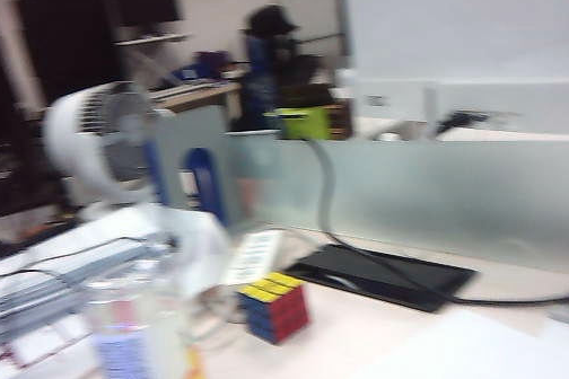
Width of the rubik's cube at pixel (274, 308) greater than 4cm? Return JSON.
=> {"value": true}
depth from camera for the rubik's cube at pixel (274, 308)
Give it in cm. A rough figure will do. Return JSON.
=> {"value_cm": 58}
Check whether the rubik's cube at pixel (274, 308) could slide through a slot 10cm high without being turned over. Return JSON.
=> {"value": true}
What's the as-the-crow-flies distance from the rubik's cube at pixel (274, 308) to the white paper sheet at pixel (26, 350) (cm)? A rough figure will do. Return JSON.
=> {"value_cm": 32}
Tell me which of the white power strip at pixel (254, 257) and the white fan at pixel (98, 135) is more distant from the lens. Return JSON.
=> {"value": "white fan"}
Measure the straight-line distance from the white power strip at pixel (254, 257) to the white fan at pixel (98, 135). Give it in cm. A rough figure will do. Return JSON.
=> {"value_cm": 45}
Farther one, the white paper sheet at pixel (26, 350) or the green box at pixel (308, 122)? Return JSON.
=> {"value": "green box"}
